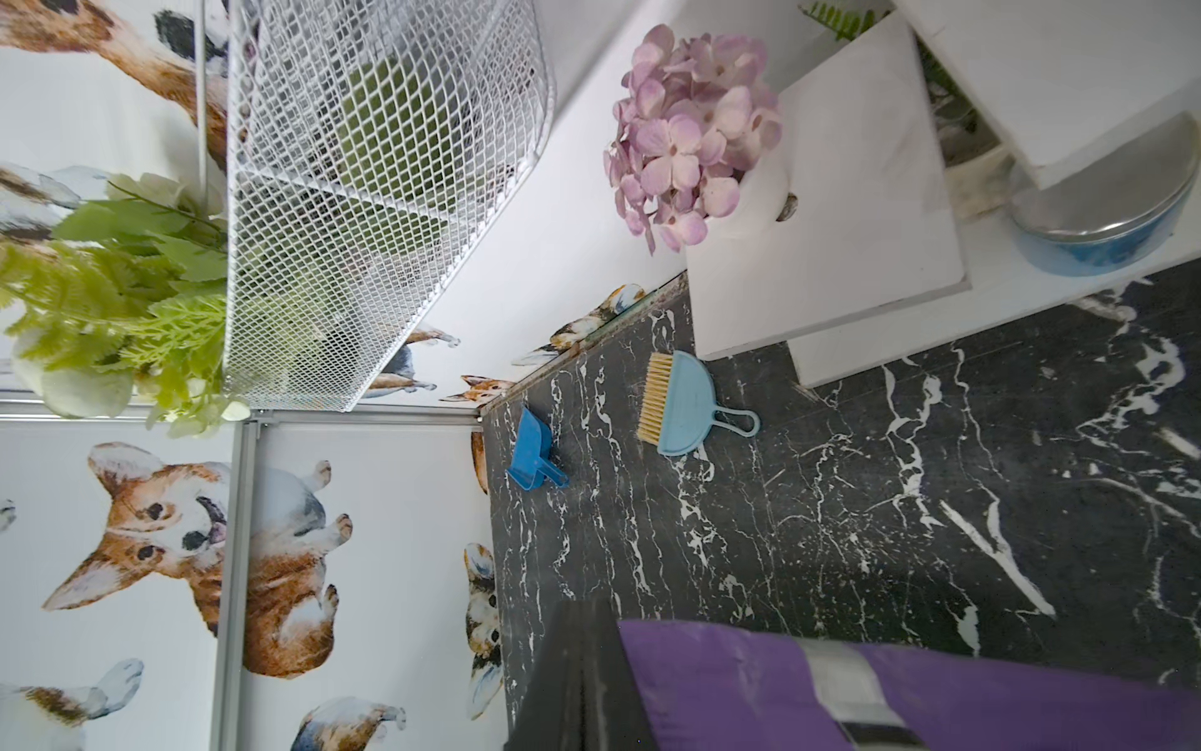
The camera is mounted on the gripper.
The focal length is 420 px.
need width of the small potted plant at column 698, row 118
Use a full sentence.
The small potted plant at column 698, row 118 measures 87 millimeters across.
